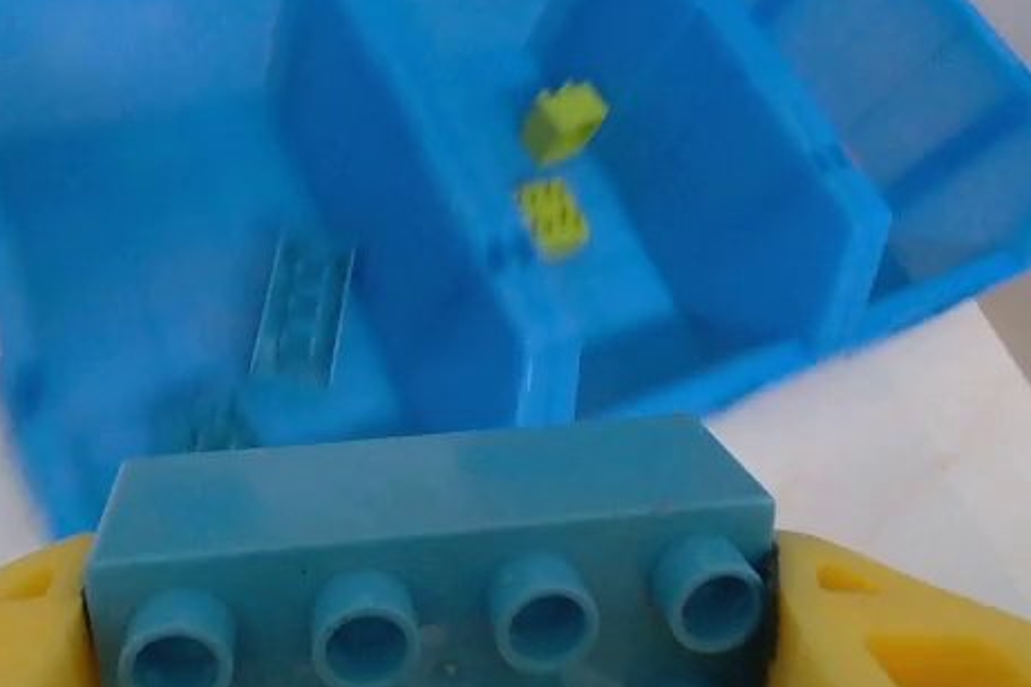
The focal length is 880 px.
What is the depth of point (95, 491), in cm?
31.5
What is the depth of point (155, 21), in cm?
34.6
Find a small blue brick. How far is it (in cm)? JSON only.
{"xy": [519, 614], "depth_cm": 8.2}
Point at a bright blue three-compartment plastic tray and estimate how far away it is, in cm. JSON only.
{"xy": [206, 104], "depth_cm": 40.1}
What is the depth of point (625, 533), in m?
0.08
